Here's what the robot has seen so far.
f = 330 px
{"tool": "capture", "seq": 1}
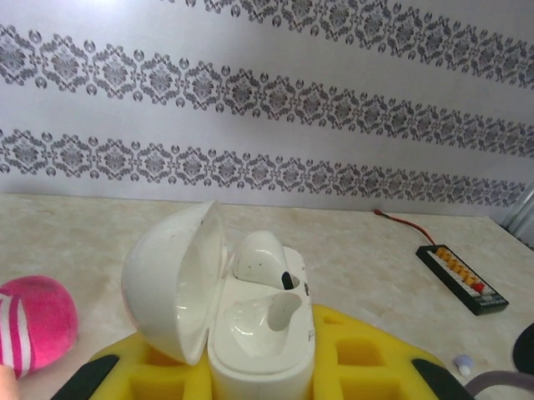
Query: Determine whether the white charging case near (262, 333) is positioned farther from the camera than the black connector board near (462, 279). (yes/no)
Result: No
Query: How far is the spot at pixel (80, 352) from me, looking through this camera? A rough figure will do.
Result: Estimated at 33 centimetres.
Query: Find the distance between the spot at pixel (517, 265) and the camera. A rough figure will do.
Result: The camera is 66 centimetres from the spot at pixel (517, 265).
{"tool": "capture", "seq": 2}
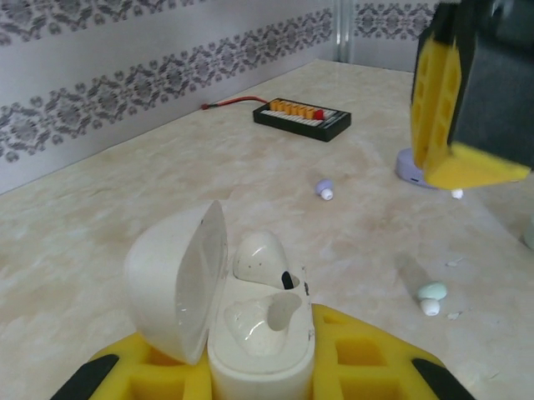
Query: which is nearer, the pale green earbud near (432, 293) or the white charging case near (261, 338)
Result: The white charging case, by the look of it.
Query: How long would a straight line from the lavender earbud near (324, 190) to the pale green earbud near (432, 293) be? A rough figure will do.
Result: Looks like 15 centimetres.
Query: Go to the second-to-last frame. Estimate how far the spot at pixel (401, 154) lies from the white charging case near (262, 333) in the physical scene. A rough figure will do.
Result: My estimate is 66 centimetres.
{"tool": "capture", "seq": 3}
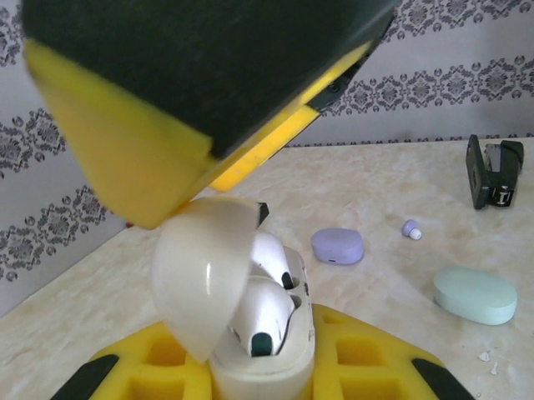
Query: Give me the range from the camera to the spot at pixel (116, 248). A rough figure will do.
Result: Somewhere near 55 centimetres.
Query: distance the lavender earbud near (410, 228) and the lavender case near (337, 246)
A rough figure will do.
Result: It comes to 9 centimetres.
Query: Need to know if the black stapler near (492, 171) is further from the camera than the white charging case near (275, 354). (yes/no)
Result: Yes
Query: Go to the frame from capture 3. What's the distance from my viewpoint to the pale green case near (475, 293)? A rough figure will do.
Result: 26 centimetres or so.
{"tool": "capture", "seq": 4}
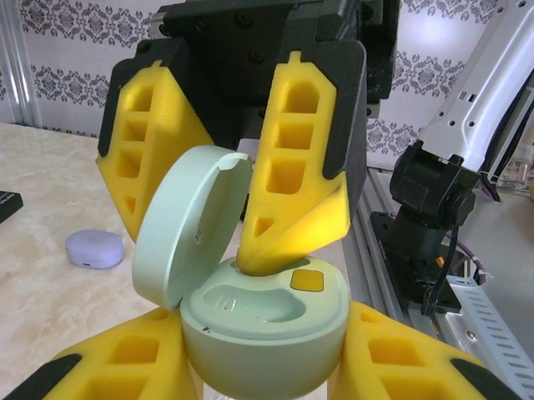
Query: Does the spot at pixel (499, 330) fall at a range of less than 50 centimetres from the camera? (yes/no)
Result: Yes
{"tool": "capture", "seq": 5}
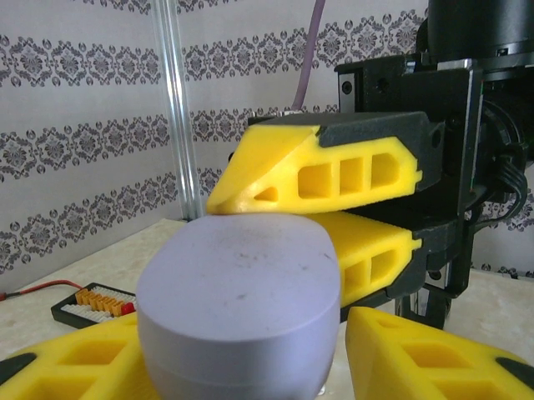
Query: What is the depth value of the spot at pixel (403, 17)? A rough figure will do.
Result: Roughly 49 centimetres.
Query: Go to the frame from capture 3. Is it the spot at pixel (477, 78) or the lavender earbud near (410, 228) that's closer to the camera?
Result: Looks like the lavender earbud near (410, 228).
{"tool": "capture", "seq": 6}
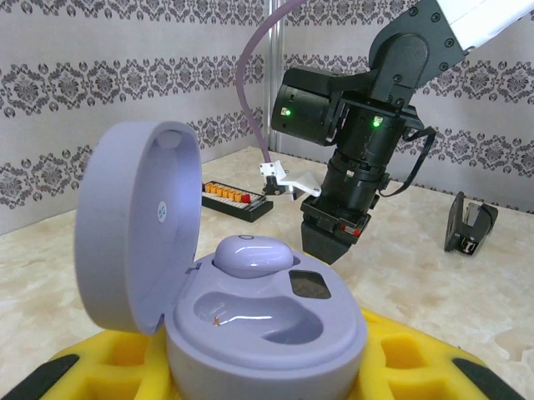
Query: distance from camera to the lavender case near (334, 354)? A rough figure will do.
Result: Looks like 5 centimetres.
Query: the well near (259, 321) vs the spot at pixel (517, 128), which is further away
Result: The spot at pixel (517, 128) is further.
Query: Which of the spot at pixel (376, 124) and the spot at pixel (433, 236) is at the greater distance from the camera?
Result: Probably the spot at pixel (433, 236).
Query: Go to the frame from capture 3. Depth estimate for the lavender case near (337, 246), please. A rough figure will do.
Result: The lavender case near (337, 246) sits about 36 centimetres away.
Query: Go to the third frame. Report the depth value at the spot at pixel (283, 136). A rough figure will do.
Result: 16 centimetres from the camera.
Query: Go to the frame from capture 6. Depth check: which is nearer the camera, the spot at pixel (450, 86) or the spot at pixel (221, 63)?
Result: the spot at pixel (450, 86)
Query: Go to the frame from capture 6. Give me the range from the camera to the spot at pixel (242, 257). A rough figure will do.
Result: 8 centimetres.
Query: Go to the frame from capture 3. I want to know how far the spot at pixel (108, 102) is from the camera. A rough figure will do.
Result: Approximately 5 centimetres.
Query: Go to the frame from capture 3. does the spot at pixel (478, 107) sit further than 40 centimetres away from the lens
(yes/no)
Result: Yes
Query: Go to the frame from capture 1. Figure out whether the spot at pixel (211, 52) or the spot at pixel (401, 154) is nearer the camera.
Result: Going with the spot at pixel (211, 52).
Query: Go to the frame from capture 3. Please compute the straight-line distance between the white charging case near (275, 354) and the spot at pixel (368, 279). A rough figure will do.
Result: Around 31 centimetres.
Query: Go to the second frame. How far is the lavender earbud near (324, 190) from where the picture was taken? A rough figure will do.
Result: It's roughly 35 centimetres from the lens.
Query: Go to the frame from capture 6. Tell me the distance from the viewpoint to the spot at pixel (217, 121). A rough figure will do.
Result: I'd estimate 79 centimetres.
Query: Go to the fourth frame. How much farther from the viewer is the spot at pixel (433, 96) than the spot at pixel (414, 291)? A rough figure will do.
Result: Around 26 centimetres deeper.
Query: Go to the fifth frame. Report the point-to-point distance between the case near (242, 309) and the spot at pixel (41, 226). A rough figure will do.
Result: Around 60 centimetres.
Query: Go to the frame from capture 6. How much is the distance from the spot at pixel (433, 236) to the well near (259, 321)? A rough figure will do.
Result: Just about 51 centimetres.
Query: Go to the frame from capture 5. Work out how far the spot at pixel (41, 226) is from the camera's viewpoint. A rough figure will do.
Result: Roughly 54 centimetres.
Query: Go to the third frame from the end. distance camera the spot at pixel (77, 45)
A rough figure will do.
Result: That's 67 centimetres.
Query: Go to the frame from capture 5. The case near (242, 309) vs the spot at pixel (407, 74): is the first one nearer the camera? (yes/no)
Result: Yes
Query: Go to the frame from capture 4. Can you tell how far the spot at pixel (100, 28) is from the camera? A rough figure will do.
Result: About 65 centimetres.
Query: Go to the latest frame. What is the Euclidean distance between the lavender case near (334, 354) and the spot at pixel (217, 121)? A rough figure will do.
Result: They're about 78 centimetres apart.
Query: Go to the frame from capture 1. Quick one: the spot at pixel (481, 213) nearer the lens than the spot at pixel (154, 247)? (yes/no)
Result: No
